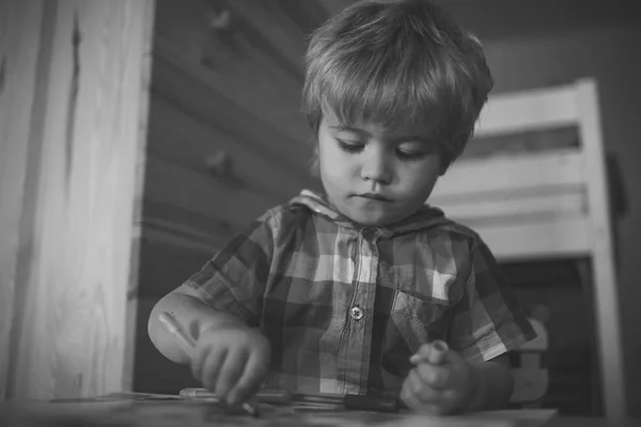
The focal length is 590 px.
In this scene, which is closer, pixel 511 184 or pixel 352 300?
pixel 352 300

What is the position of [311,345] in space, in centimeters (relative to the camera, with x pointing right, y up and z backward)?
(-1, -15, -67)

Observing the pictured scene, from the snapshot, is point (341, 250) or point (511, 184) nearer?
point (341, 250)

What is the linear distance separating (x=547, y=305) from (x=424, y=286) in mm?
763

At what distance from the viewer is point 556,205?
145cm

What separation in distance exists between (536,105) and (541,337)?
0.89 metres

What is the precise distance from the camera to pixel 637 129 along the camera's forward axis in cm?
300

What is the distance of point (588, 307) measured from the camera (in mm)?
1350

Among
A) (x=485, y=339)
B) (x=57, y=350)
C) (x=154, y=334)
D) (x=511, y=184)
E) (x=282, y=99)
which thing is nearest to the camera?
(x=154, y=334)

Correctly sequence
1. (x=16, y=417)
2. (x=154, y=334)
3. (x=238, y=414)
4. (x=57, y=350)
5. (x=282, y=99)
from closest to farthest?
(x=16, y=417), (x=238, y=414), (x=154, y=334), (x=57, y=350), (x=282, y=99)

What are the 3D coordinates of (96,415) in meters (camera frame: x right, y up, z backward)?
(-0.15, -0.14, -0.40)

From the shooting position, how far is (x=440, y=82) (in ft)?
2.04

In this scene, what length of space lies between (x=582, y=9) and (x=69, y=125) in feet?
9.11

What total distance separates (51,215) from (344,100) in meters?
0.46

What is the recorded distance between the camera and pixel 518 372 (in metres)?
0.78

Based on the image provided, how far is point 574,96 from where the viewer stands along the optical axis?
1.48m

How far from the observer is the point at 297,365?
674 millimetres

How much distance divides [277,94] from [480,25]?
7.45ft

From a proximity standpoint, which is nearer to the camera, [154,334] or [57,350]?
[154,334]

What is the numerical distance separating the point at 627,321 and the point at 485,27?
165cm

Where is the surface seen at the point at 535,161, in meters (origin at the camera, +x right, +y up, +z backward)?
(0.54, 0.13, -1.47)

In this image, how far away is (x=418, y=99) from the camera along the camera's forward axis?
0.61 metres

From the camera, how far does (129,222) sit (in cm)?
77
